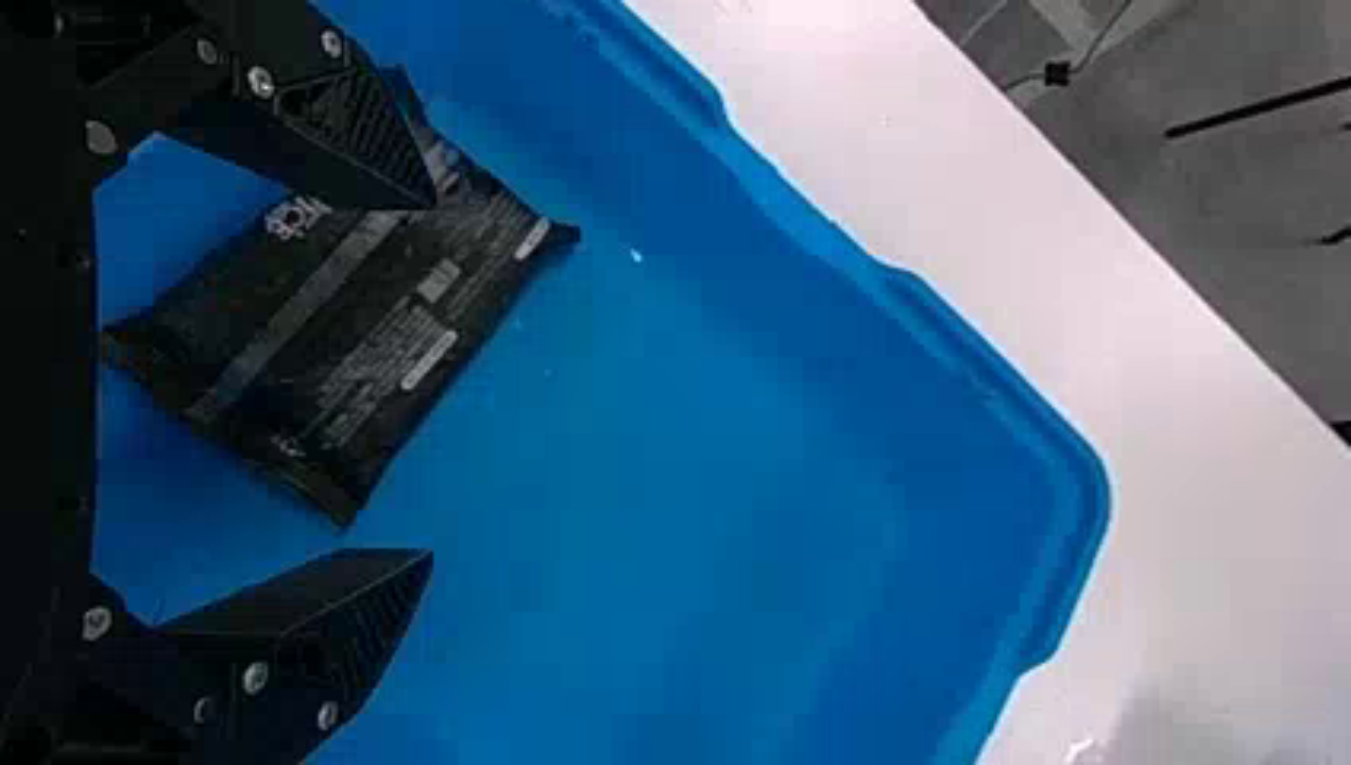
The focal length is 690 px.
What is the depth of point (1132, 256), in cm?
38.6
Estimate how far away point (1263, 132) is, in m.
1.710
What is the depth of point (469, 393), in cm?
25.2
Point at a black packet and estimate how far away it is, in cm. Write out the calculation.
Position in the image: (301, 349)
Opposite edges: (217, 440), (451, 146)
Span in pixels = √((451 − 217)² + (440 − 146)²) = 376 px
Physical span ≈ 11.9 cm
Depth = focal length × physical span ÷ span in pixels = 690 × 11.9 ÷ 376 = 21.8 cm
